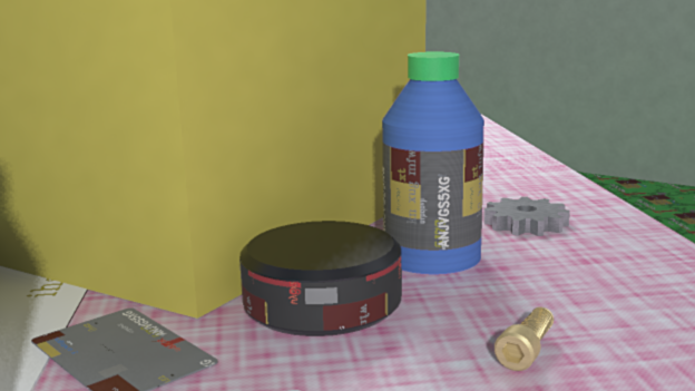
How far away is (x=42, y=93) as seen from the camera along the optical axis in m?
0.44

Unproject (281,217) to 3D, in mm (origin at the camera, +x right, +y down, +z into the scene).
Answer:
(-38, 13, 470)

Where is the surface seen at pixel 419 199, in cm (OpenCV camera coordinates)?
(4.1, 0.3, 46.0)

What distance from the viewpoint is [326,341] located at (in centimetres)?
39.2

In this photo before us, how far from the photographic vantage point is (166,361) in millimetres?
372

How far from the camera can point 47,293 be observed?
0.46 metres

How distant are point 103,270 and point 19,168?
78mm

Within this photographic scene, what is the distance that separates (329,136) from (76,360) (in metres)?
0.20

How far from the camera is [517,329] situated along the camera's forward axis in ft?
1.17

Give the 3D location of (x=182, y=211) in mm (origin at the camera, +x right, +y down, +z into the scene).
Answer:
(-82, 8, 405)

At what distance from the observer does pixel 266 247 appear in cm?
42.0

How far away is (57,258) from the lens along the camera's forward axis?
0.47m

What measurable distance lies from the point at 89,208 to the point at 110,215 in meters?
0.02

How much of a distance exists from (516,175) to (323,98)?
25.2 centimetres

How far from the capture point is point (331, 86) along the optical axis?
19.55 inches

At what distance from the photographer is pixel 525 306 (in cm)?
42.3

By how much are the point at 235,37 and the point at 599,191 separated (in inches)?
13.52

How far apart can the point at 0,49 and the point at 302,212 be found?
189mm
